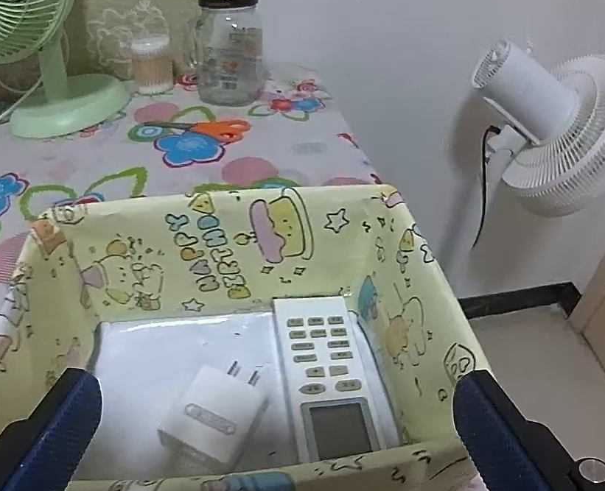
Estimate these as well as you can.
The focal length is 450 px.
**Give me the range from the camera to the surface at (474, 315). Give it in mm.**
roughly 1226 mm

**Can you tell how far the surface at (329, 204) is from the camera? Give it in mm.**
roughly 242 mm

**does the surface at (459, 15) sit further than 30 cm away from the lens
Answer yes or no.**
yes

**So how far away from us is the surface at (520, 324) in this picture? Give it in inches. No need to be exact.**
roughly 49 in

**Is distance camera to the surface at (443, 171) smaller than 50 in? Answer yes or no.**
yes

